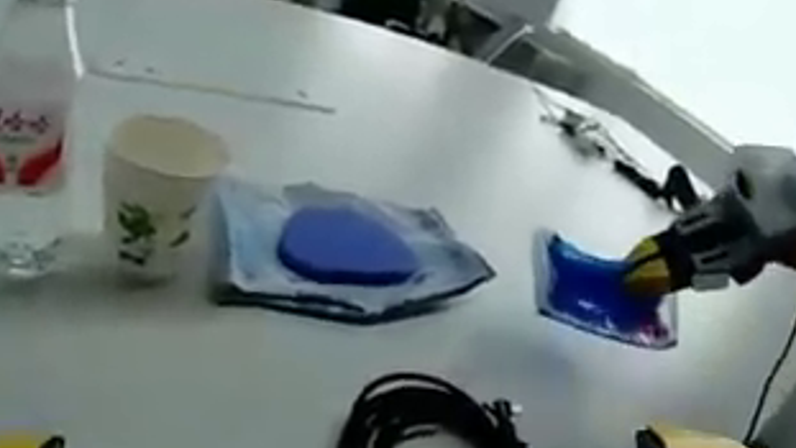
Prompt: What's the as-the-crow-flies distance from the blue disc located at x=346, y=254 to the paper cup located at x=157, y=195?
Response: Just about 15.8 centimeters.

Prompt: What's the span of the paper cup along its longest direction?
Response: close to 9.0 centimeters

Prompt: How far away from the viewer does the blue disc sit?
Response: Roughly 38.6 centimeters from the viewpoint.

